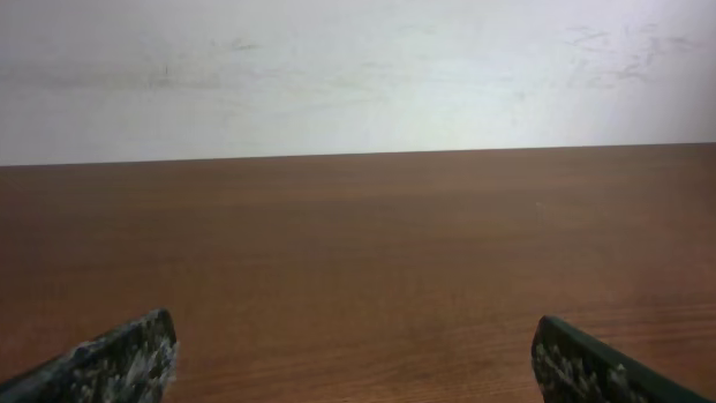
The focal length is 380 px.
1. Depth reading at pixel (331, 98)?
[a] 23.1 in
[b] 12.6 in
a
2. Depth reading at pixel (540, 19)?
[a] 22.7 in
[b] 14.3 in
a
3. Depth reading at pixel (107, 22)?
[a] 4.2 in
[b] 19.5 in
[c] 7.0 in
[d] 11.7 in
b
